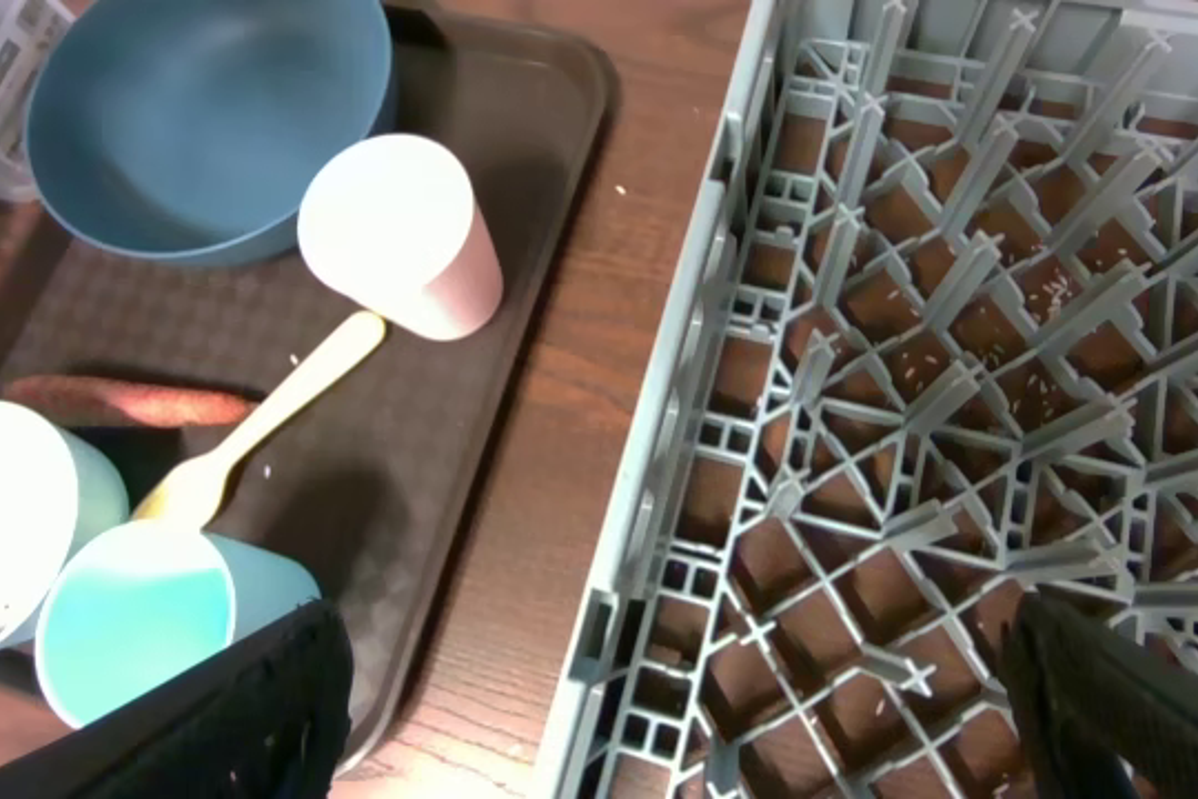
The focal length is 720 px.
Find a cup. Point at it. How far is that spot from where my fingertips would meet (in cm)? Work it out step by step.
Where the fingertips would meet: pixel (661, 660), depth ≈ 9.5 cm
Cup: pixel (391, 229), depth ≈ 30.7 cm
Forward = object depth − fingertip depth = 30.7 − 9.5 = 21.2 cm
Right of the fingertips ≈ -11.6 cm
Down from the fingertips ≈ -10.6 cm
Straight-line distance = √(forward² + right² + down²) = √(21.2² + (-11.6)² + (-10.6)²) = 26.4 cm
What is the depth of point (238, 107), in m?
0.43
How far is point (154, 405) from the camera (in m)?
0.36
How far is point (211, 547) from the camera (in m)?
0.28
